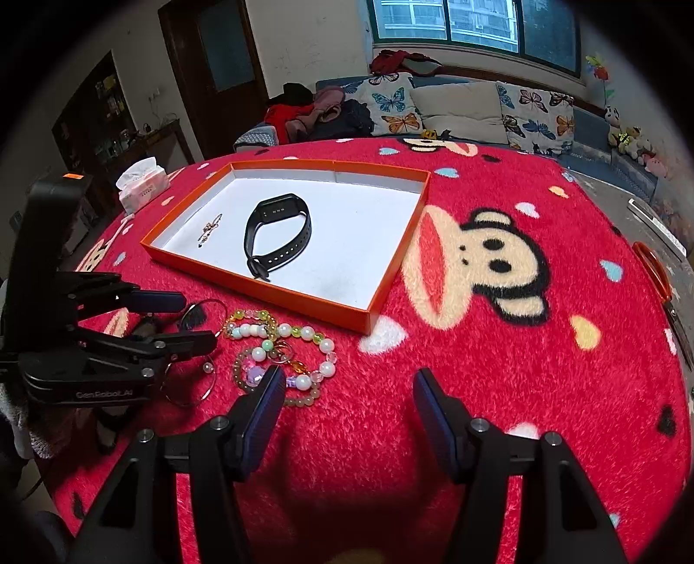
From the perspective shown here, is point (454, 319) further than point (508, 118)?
No

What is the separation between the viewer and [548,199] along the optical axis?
0.251 meters

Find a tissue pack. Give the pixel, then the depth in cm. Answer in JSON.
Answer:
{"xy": [143, 185], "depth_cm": 40.3}

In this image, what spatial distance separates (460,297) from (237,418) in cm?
16.8

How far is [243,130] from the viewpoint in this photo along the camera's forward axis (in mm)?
2012

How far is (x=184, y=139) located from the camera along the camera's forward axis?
6.318ft

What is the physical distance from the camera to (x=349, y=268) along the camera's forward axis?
8.60 inches

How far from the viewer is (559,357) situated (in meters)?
0.138

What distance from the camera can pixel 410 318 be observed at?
18.4 cm

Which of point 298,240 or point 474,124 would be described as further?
point 474,124

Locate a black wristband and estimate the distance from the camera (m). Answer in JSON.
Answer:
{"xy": [277, 231], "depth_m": 0.263}

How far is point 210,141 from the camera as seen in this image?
80.83 inches

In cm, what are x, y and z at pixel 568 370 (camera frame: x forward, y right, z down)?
(13.0, 15.0, 4.8)

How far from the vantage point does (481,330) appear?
0.167 meters

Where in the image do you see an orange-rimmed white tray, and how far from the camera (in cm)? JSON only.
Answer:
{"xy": [277, 293], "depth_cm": 18.2}

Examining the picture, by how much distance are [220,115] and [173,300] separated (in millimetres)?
2687

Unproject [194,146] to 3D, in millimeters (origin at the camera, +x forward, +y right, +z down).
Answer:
(2014, -1535, -1531)

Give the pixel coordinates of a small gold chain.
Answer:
(210, 228)

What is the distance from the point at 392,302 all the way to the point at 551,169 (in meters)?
0.388

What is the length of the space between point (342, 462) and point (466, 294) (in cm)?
14.4

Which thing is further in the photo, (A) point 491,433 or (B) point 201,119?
(B) point 201,119
